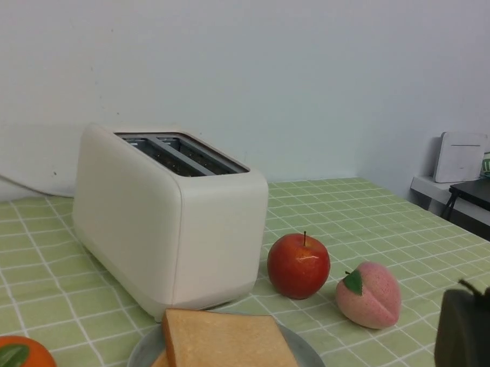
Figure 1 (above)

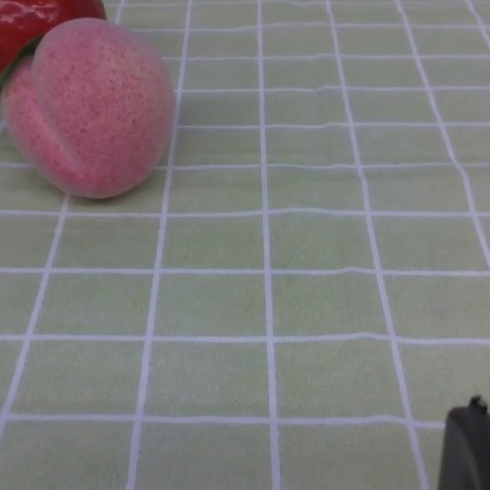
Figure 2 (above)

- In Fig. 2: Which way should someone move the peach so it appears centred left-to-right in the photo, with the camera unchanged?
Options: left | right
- right
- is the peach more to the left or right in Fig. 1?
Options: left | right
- right
